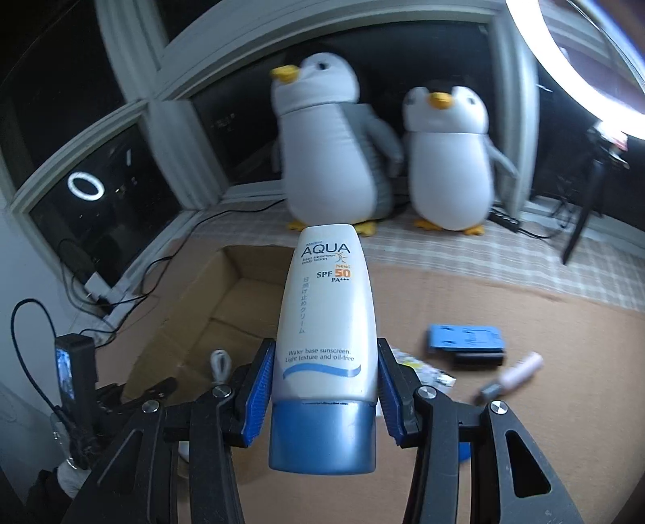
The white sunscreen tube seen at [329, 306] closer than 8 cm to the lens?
no
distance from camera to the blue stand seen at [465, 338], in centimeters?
around 20.7 cm
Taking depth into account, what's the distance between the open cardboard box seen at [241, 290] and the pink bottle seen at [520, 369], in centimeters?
around 35.4 cm
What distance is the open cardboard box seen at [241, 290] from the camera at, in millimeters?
around 346 mm
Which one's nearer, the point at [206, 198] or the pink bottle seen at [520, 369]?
the pink bottle seen at [520, 369]
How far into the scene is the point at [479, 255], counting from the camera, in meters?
around 0.285 m
